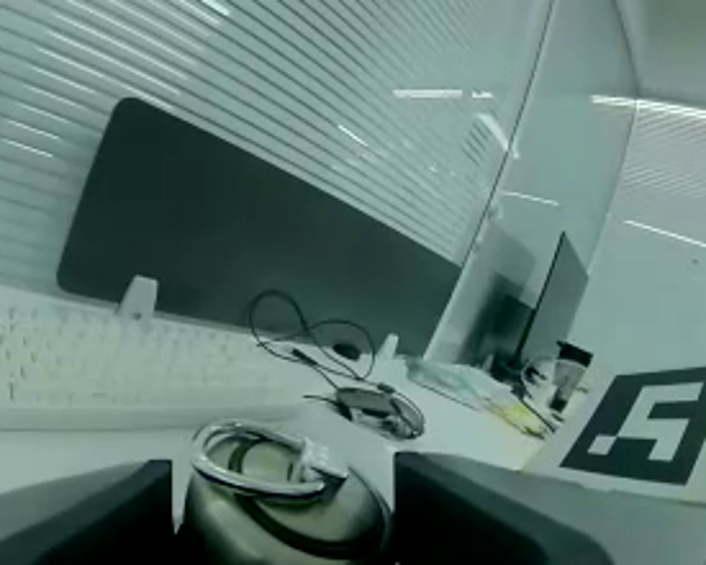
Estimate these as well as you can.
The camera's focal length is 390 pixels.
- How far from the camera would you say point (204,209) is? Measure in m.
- Point (204,209) appears at a camera distance of 0.462 m.
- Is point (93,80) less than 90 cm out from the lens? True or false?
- true
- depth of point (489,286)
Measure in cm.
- Seen from the camera, point (489,286) lies at a depth of 117.2 cm.
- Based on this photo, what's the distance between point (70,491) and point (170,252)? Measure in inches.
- Measured in 3D, the distance from point (70,491) to point (170,252) is 16.8 in.
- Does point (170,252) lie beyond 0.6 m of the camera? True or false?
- false
